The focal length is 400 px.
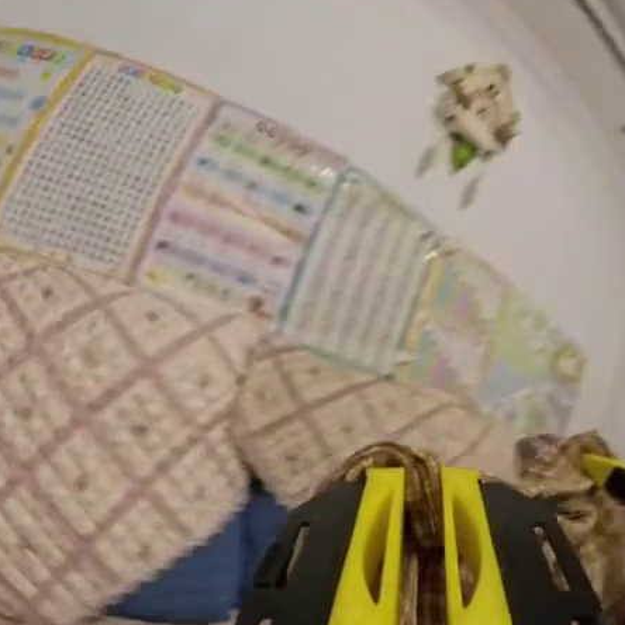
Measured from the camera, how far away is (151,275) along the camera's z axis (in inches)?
58.54

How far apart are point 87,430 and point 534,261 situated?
8.123ft

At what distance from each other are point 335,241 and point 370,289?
0.891 feet

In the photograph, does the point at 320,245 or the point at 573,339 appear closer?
the point at 320,245

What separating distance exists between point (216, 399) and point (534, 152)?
7.954 ft

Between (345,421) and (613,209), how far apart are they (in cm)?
305.3

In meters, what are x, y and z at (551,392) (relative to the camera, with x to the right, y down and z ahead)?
(1.657, 0.473, 2.405)

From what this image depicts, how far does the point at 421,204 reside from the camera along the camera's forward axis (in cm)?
197.0

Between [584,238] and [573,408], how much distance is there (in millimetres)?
1333

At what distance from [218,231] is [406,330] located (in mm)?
963

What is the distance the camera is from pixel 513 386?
7.334ft

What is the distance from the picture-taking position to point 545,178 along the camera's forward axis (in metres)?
2.360

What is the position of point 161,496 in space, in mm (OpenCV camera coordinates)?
(-392, 408, 885)

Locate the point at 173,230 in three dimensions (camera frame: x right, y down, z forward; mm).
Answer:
(-523, -330, 1526)

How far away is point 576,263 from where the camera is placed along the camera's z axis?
2.518 meters

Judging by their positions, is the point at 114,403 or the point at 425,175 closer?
the point at 114,403

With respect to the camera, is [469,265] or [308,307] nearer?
[308,307]

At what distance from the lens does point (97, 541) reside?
75.8 centimetres

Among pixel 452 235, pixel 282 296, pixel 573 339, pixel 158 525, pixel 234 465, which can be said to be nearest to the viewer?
pixel 158 525

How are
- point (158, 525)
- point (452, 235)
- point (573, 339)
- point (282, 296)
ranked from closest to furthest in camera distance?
1. point (158, 525)
2. point (282, 296)
3. point (452, 235)
4. point (573, 339)

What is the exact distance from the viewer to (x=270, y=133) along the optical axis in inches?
65.80

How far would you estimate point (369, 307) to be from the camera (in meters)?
1.840

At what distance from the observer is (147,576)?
77.3cm
